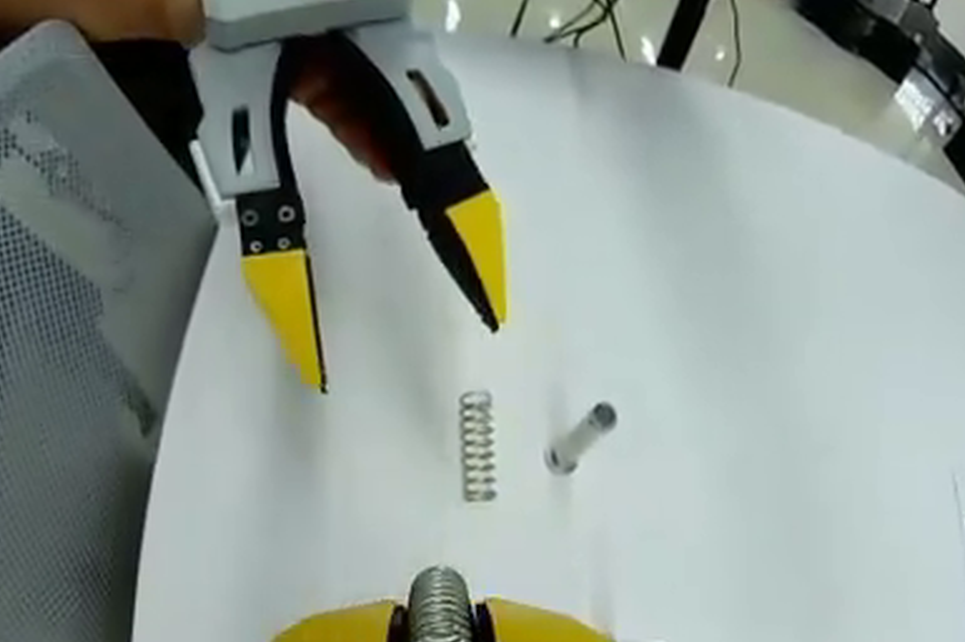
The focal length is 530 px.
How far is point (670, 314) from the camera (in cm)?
30.4
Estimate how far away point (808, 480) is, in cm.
25.8
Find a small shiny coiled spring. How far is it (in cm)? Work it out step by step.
Location: (477, 410)
Edges: (477, 392), (477, 500)
Size in pixels = 500 - 392 = 108 px
True size ≈ 5.5 cm
Depth = focal length × true size / size in pixels = 530 × 5.5 / 108 = 27.0 cm
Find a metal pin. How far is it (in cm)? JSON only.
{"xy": [565, 452], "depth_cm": 23.7}
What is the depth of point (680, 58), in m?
0.520
